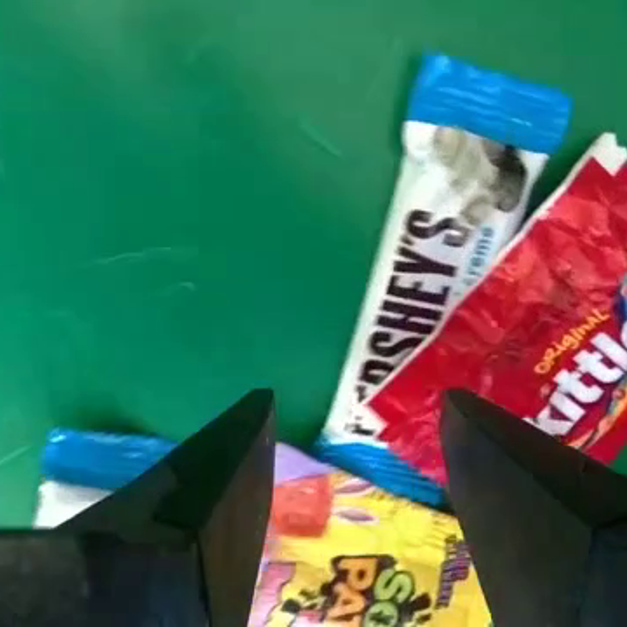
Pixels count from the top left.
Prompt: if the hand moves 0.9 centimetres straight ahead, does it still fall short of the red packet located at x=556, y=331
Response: yes

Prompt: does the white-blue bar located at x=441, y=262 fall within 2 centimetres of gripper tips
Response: no

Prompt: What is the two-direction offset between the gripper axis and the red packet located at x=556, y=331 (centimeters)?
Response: right 4.4, up 0.9

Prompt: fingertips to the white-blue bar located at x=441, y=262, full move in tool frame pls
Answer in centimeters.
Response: right 1.7, up 2.5, forward 2.2

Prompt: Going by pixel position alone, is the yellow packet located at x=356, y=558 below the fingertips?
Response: yes

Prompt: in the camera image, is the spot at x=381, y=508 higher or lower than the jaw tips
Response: lower

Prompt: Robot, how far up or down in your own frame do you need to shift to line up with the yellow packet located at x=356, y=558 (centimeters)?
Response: down 4.8

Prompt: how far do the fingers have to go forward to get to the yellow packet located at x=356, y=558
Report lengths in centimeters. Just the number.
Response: 1.4

